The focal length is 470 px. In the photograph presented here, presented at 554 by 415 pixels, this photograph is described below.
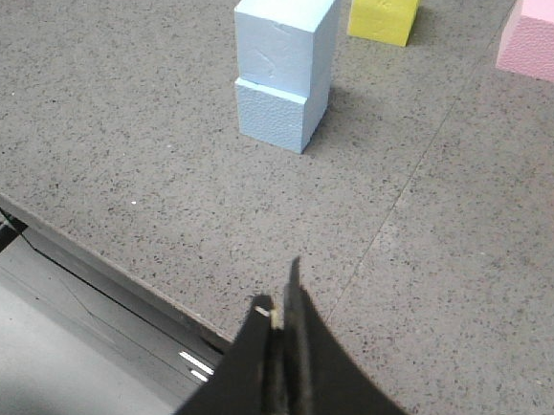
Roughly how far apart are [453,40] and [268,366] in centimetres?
48.9

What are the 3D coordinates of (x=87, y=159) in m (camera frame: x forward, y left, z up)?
(0.402, 0.161, 0.041)

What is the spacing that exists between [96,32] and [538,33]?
432 mm

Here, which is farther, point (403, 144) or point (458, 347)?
point (403, 144)

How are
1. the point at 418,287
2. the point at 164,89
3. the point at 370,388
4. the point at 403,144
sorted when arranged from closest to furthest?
1. the point at 370,388
2. the point at 418,287
3. the point at 403,144
4. the point at 164,89

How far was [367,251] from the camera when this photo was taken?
1.159ft

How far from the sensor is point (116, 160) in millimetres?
401

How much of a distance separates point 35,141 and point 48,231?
0.090m

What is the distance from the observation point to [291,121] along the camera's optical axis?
378mm

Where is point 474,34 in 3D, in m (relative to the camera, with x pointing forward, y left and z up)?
(0.498, -0.207, 0.181)

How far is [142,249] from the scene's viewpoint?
0.354m

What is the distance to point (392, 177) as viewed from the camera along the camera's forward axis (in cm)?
39.2

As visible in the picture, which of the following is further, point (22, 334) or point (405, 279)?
point (22, 334)

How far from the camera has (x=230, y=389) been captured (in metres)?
0.075

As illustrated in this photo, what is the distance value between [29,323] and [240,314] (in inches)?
40.76

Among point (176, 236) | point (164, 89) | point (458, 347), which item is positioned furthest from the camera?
point (164, 89)

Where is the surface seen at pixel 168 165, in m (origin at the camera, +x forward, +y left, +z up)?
(0.398, 0.092, 0.035)

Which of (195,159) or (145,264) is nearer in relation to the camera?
(145,264)

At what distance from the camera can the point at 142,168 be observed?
1.300ft

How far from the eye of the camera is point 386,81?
0.457 metres

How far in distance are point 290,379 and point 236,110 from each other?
365 millimetres

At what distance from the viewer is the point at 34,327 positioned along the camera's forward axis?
3.779 ft

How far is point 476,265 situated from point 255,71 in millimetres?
218
